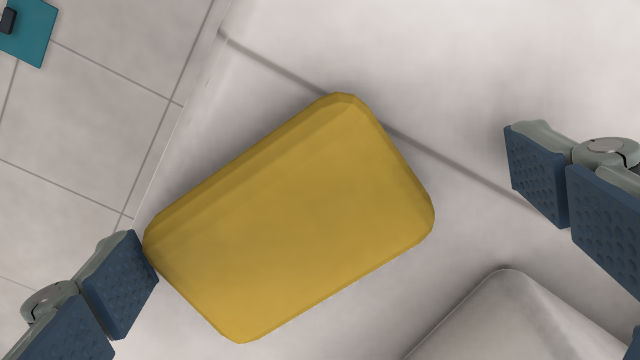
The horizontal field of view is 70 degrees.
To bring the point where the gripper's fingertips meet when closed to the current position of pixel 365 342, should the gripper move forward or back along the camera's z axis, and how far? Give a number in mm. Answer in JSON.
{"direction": "forward", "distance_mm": 43}

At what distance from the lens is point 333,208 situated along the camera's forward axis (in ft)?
0.511

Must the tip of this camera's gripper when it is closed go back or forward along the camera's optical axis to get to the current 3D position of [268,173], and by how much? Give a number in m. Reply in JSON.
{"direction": "back", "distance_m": 0.018}

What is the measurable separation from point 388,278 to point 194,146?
0.325 feet

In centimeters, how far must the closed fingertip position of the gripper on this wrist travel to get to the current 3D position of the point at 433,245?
5.6

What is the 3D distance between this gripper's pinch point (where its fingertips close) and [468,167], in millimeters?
61

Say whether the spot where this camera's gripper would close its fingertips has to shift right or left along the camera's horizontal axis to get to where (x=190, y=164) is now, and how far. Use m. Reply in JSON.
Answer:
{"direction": "left", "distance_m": 0.051}

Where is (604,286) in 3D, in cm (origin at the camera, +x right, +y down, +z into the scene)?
(12.6, 4.7, 20.2)

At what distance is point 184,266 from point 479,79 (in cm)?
12.7

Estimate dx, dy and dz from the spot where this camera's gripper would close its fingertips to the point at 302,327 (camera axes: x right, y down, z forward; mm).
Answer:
(-8, 57, 40)

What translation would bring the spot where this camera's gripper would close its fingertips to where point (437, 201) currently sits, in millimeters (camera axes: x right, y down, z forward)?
(48, -2, 16)

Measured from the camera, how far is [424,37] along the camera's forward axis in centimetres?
16.2

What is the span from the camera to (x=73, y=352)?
12.6 cm

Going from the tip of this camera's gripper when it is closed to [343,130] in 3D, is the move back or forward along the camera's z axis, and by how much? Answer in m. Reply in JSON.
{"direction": "back", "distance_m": 0.024}

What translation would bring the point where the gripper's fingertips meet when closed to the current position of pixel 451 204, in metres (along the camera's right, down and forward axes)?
(0.053, 0.000, 0.017)

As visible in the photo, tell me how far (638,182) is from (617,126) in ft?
0.268

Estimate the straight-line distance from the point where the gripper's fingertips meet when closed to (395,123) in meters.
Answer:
0.043

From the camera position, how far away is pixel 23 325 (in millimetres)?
1171

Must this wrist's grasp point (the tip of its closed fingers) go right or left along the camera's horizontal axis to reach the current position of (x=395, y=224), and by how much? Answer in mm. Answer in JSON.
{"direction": "right", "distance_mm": 26}

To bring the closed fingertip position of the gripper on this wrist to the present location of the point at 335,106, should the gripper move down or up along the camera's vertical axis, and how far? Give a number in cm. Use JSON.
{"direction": "up", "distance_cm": 3.4}
